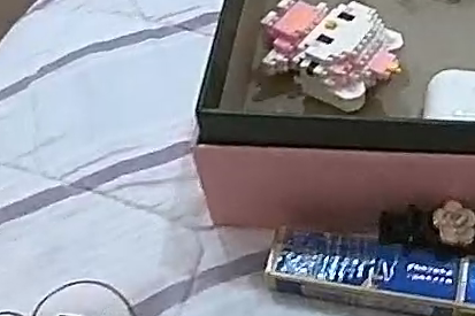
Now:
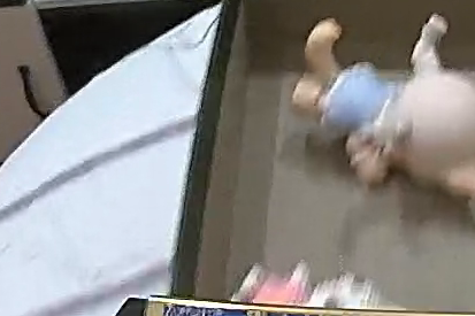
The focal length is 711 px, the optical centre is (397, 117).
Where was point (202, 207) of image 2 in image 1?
out of view
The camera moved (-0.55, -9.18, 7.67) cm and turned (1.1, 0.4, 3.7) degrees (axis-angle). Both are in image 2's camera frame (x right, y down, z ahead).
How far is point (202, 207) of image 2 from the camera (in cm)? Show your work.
In image 1: out of view, so can't triangulate
Depth ≈ 21.4 cm
